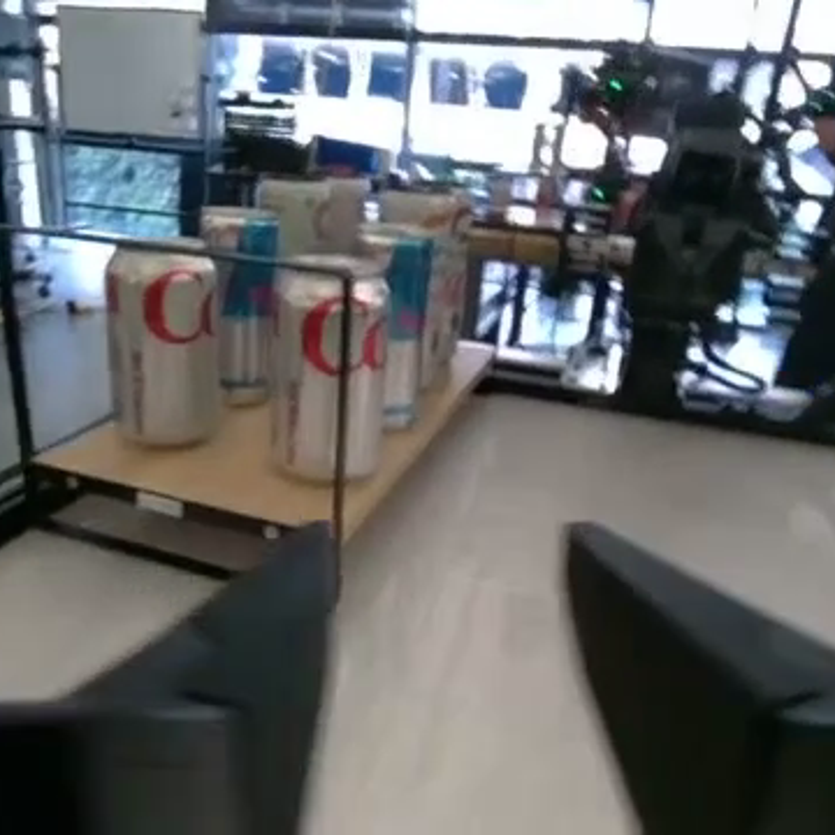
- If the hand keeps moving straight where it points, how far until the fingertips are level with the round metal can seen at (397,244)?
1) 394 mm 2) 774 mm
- 1
